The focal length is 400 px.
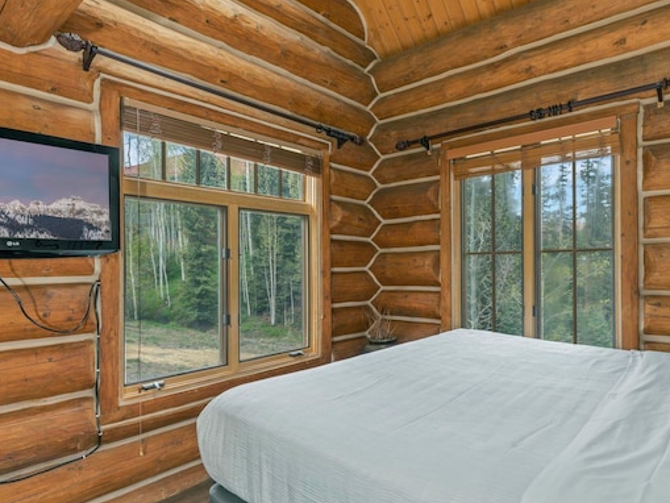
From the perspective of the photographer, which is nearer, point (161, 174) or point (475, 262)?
point (161, 174)

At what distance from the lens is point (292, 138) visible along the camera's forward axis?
3.21 m

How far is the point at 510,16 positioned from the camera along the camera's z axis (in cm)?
310

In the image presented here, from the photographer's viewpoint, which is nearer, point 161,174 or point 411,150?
point 161,174

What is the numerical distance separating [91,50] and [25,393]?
1.70 meters

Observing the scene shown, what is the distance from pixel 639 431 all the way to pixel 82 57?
9.40 ft

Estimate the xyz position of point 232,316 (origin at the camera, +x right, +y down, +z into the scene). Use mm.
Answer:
(-724, 466, 2882)

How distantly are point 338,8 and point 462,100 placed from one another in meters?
1.36

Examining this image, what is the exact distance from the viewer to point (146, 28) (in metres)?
2.38

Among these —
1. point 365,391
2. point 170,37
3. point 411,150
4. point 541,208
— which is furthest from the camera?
point 411,150

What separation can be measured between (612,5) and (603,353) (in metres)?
2.34

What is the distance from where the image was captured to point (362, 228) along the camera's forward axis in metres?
3.86

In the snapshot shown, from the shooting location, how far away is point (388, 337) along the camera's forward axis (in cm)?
368

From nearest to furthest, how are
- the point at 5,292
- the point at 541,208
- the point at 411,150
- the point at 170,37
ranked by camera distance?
the point at 5,292
the point at 170,37
the point at 541,208
the point at 411,150

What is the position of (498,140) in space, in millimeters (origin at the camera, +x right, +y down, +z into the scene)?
(1324, -896, 3173)

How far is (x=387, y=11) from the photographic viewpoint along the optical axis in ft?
11.6

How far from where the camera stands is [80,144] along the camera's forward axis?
2092mm

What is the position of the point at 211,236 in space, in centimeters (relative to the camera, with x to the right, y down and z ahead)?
(-85, -10, 282)

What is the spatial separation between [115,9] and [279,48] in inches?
45.4

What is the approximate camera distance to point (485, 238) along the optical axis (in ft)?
11.1

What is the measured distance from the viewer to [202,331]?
2.76m

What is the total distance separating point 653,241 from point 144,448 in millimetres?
3376

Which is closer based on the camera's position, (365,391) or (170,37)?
(365,391)
